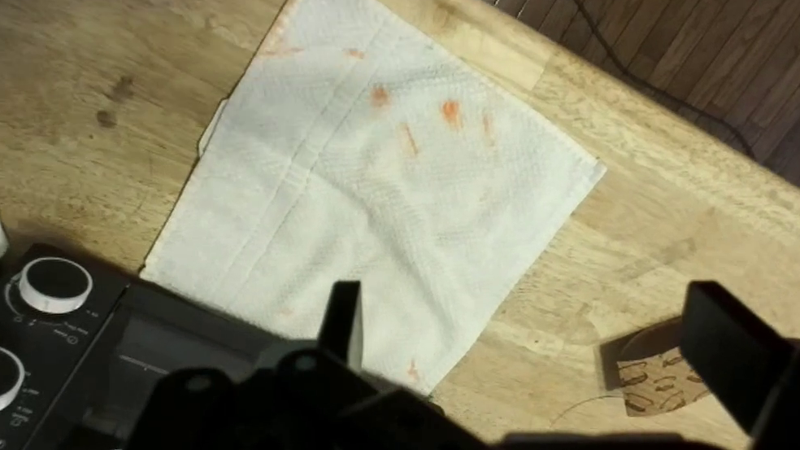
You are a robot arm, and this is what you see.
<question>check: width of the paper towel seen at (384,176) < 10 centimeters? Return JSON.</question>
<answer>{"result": false}</answer>
